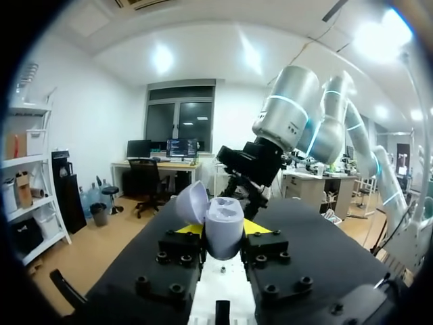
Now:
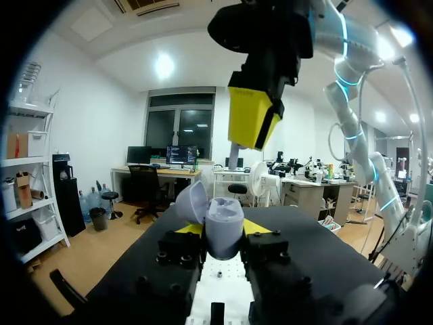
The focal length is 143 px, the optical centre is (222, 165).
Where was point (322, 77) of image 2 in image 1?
[323, 69]
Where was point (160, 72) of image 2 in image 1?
[159, 66]
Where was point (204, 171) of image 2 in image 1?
[205, 164]
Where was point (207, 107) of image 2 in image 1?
[207, 100]
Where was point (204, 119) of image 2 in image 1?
[204, 112]
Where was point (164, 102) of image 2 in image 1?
[164, 95]
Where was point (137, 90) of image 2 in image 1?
[136, 84]
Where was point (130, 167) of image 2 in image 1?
[130, 161]
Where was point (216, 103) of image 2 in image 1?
[217, 96]
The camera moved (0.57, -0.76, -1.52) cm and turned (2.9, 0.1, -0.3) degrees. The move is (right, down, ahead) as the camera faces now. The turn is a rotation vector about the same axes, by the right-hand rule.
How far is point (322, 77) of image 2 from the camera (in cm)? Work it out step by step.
Same point in image 1: (323, 69)
Lens distortion: too large to triangulate
Estimated depth ~ 170.2 cm
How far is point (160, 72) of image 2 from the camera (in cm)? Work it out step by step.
Same point in image 1: (159, 66)
Lens distortion: too large to triangulate
Estimated depth ~ 202.8 cm
